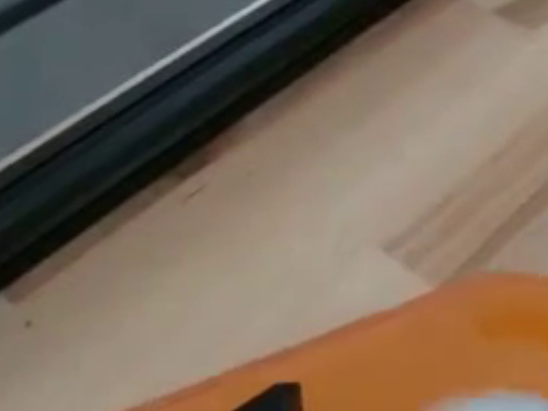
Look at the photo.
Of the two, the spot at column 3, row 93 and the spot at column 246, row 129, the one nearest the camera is the spot at column 246, row 129.
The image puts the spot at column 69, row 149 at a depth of 0.243 m.
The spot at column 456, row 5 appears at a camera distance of 0.289 m.
